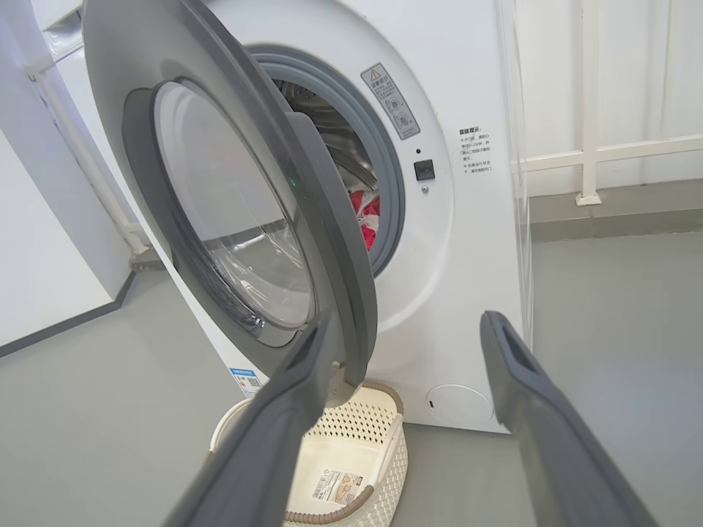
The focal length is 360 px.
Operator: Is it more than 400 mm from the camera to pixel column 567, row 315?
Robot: Yes
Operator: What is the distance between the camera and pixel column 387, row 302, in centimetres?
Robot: The camera is 50.4 cm from pixel column 387, row 302.
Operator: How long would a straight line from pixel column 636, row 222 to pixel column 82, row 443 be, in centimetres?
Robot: approx 153.5 cm
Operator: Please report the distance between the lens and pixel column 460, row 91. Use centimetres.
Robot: 31.9 cm from the camera.
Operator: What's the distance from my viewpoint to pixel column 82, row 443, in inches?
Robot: Pixel column 82, row 443 sits about 34.4 in away.
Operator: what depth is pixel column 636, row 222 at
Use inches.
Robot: Roughly 37.1 in from the viewpoint.
